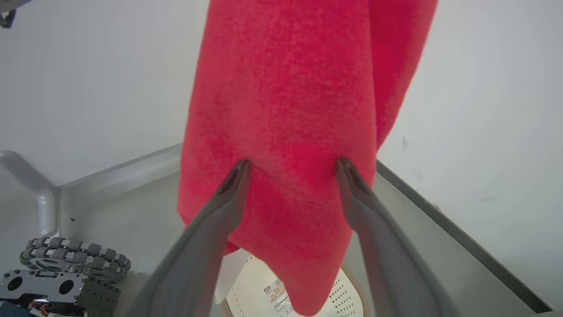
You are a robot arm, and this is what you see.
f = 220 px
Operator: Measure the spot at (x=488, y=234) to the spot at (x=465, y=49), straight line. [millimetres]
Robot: Around 464 mm, point to point.
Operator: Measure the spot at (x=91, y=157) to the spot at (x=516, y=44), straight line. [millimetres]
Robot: Around 1124 mm, point to point.
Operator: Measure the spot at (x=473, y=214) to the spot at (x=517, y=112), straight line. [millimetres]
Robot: Around 256 mm, point to point.
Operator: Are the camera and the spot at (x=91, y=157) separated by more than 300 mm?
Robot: yes
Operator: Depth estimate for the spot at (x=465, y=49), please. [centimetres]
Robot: About 45.6 cm from the camera.
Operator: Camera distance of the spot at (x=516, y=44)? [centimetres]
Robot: 43.7 cm from the camera.
